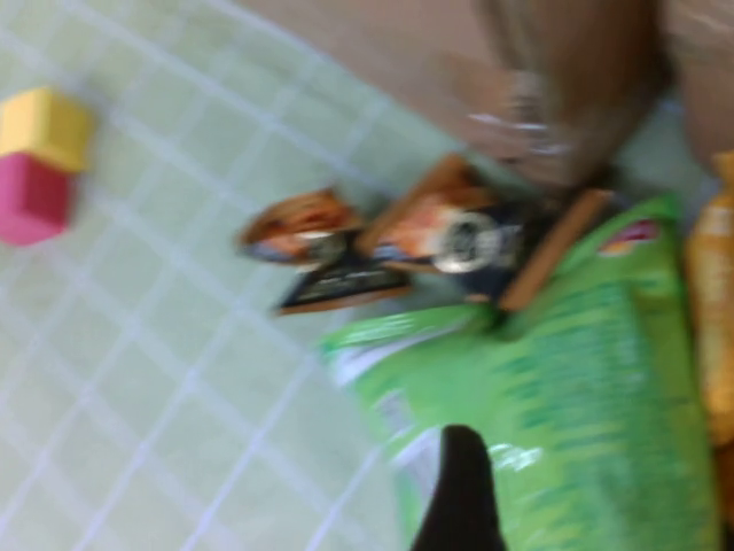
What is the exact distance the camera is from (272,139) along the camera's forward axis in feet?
1.14

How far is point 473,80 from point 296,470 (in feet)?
0.57

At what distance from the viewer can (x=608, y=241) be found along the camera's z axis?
23.5cm

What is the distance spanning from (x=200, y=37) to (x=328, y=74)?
3.47 inches

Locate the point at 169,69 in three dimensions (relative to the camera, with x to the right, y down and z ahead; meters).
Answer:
(-0.108, -0.123, 0.388)

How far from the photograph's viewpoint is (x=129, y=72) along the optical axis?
0.40m

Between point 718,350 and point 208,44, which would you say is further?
point 208,44

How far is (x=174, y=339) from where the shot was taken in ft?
1.11

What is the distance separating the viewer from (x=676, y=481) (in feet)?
0.60

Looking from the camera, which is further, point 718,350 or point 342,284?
point 342,284

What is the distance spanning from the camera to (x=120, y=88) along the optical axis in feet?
1.31

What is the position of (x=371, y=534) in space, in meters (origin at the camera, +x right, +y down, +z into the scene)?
(0.003, 0.096, 0.276)

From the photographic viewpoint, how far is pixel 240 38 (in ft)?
1.23

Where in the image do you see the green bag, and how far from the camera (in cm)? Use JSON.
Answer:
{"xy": [574, 392], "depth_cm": 19.8}

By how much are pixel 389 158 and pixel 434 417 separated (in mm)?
137

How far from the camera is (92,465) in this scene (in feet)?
1.10

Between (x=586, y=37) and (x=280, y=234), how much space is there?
5.65 inches

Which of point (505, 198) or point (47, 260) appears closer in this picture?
point (505, 198)
